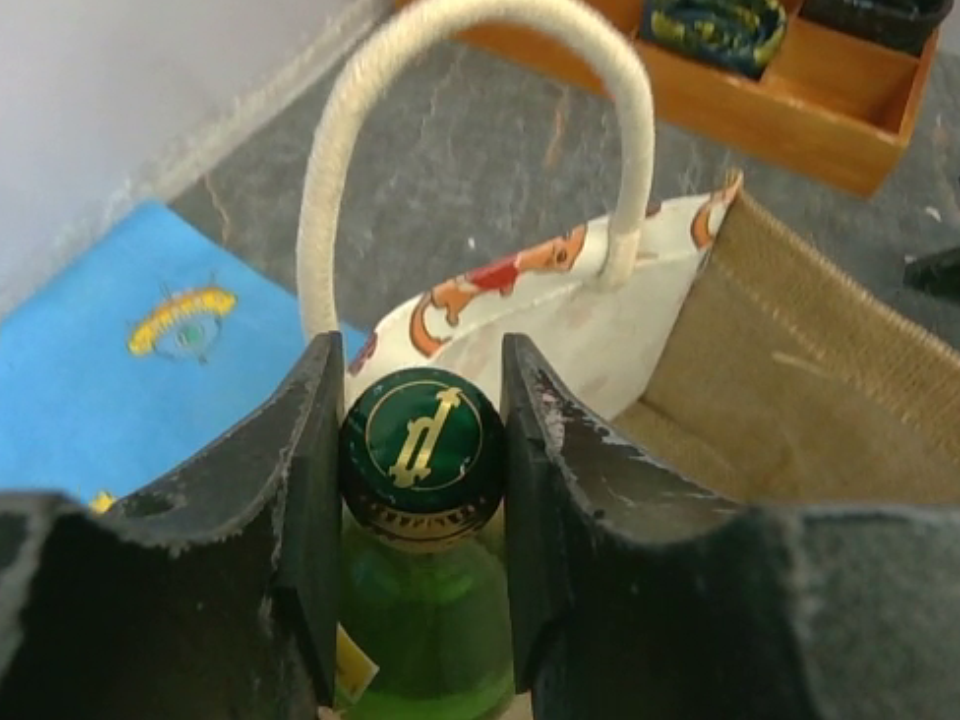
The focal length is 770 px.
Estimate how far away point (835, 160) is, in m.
0.464
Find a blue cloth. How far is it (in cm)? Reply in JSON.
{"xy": [158, 341], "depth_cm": 37.7}
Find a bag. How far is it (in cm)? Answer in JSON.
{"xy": [687, 315], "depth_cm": 29.7}
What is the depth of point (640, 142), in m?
0.203
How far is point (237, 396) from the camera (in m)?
0.362
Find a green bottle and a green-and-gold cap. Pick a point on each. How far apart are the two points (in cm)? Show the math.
Green bottle: pixel (433, 567), depth ≈ 11.8 cm
Green-and-gold cap: pixel (420, 437), depth ≈ 11.1 cm
Difference across the image ≈ 2.2 cm
Depth difference = 11.8 - 11.1 = 0.7 cm
Total distance = sqrt(difference across the image^2 + depth difference^2) = sqrt(2.2^2 + 0.7^2) = 2.3 cm
